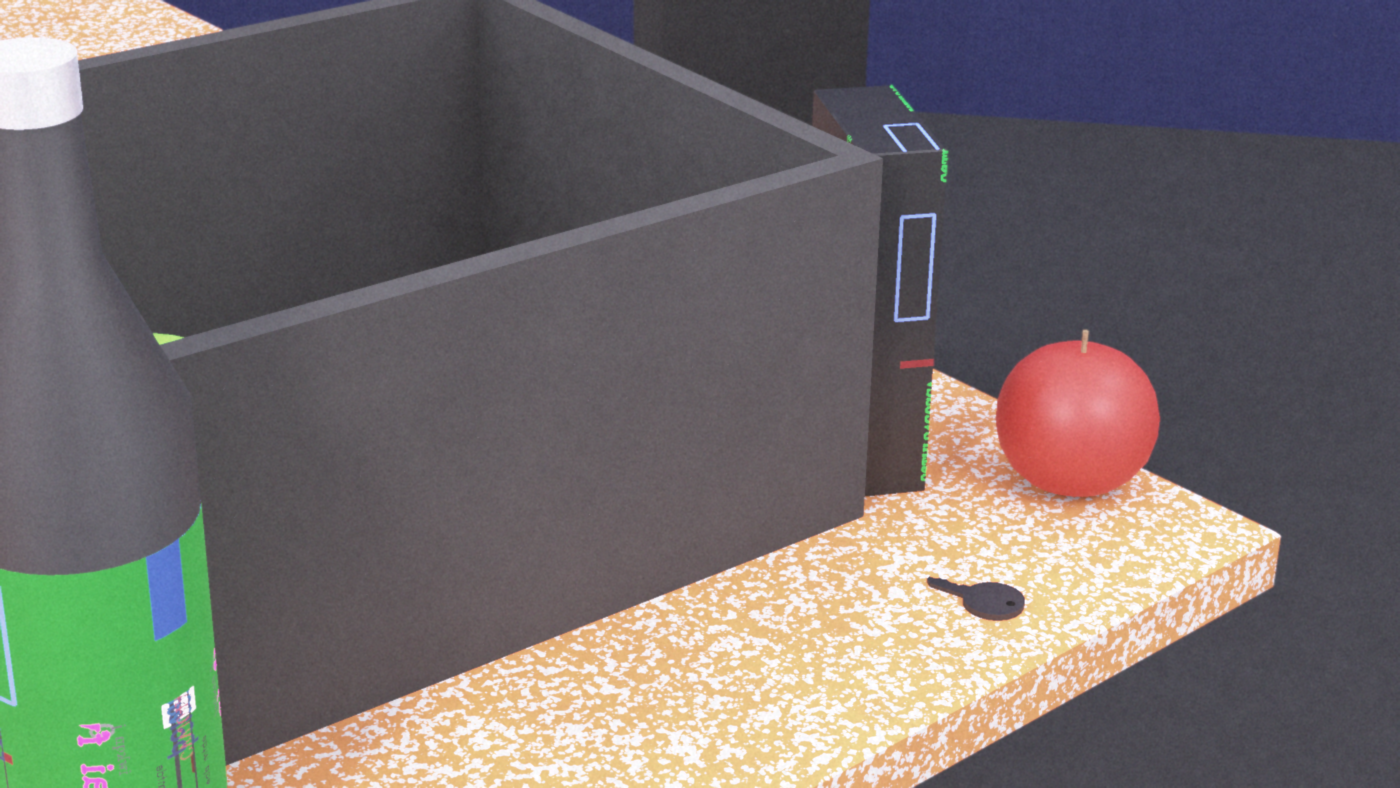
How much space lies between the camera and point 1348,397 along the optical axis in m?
2.82

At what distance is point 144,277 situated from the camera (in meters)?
1.11

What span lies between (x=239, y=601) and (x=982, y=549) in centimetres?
33.6

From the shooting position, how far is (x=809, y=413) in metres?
1.00

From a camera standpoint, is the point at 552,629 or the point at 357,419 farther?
the point at 552,629

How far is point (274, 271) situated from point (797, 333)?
30.6 cm

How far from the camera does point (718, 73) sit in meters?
2.46

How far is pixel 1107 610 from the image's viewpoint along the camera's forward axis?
0.99 meters

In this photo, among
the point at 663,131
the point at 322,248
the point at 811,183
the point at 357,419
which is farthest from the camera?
the point at 322,248

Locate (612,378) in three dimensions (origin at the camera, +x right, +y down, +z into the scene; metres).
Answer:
(-0.034, -0.006, 0.927)

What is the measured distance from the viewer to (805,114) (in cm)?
257.6

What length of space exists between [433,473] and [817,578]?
0.640 feet

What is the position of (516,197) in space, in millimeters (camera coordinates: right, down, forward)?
(-92, -99, 1192)

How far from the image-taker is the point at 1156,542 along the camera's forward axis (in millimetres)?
1036

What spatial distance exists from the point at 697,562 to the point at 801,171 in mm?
170

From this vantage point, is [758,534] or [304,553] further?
[758,534]

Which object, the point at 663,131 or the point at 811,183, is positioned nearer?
the point at 811,183

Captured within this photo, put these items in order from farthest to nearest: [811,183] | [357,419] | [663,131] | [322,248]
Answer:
1. [322,248]
2. [663,131]
3. [811,183]
4. [357,419]

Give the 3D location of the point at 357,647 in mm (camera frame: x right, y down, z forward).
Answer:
(-130, 96, 898)

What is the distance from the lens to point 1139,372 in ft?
3.45

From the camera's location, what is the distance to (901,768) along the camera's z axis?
2.992 ft

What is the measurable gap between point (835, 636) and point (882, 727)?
0.213 feet

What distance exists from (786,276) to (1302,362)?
2.06m
